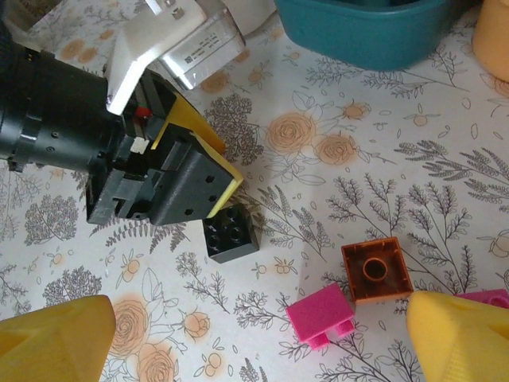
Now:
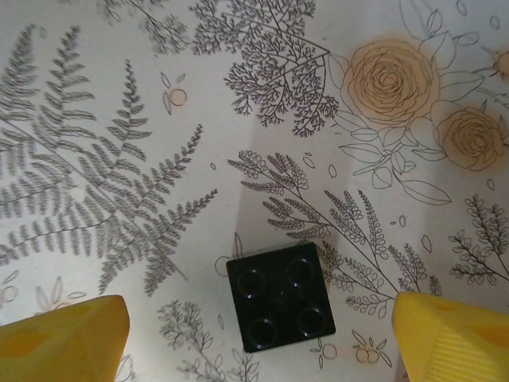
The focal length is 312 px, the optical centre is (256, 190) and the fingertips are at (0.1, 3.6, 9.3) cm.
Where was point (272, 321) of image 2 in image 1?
[217, 237]
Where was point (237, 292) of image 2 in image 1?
[204, 229]
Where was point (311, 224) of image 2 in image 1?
[251, 205]
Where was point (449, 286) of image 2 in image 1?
[328, 225]
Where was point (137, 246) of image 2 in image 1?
[168, 228]
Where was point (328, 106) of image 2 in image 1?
[258, 149]
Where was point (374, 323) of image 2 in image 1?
[286, 251]
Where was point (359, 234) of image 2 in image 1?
[276, 206]
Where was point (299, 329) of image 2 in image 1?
[231, 238]
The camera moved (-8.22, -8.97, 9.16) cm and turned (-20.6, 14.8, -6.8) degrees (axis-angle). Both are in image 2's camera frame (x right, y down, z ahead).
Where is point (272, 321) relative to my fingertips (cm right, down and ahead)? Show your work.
In image 1: (217, 237)
Lens distortion: small
With the camera's turn undone = (217, 237) rotated by (20.6, -14.8, 6.8) degrees = (130, 112)
Parallax in y = 112 - 321 = -209 px
Pixels from centre = 112 - 190 = -78 px
Depth = (focal length · move down - pixels from centre · move ahead) / parallax = (312 · (-8.97) - (-78) · 9.16) / (-209) = (-2798.64 - (-714.48)) / (-209) = -2084.16 / (-209) = 10.0 cm
Right of the camera = (x - centre x) · depth / focal length = (272 - 256) · 10.0 / 312 = 0.5 cm
Down from the camera = (y - centre y) · depth / focal length = (321 - 190) · 10.0 / 312 = 4.2 cm
Offset = (right, down, depth) - fingertips = (0.5, 4.2, 10.0) - (0.1, 3.6, 9.3) = (0.4, 0.6, 0.7) cm
If I closed now, would that point be between the fingertips? yes
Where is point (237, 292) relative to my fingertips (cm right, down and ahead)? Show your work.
In image 1: (204, 229)
Lens distortion: small
With the camera's turn undone = (204, 229) rotated by (20.6, -14.8, 6.8) degrees = (114, 101)
Parallax in y = 101 - 292 = -191 px
Pixels from centre = 101 - 190 = -89 px
Depth = (focal length · move down - pixels from centre · move ahead) / parallax = (312 · (-8.97) - (-89) · 9.16) / (-191) = (-2798.64 - (-815.24)) / (-191) = -1983.4 / (-191) = 10.4 cm
Right of the camera = (x - centre x) · depth / focal length = (237 - 256) · 10.4 / 312 = -0.6 cm
Down from the camera = (y - centre y) · depth / focal length = (292 - 190) · 10.4 / 312 = 3.4 cm
Offset = (right, down, depth) - fingertips = (-0.6, 3.4, 10.4) - (0.1, 3.6, 9.3) = (-0.7, -0.2, 1.1) cm
If I closed now, would that point be between the fingertips? maybe
